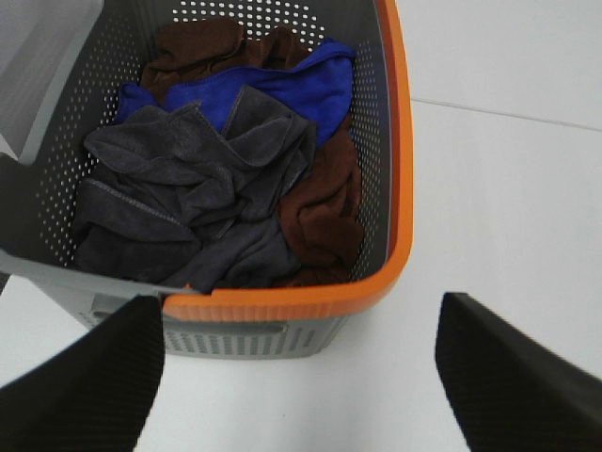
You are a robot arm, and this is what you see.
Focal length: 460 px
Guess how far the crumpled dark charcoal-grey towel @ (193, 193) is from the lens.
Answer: Estimated at 396 millimeters.
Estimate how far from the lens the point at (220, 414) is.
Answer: Roughly 397 millimeters.
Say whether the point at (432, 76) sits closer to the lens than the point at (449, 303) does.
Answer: no
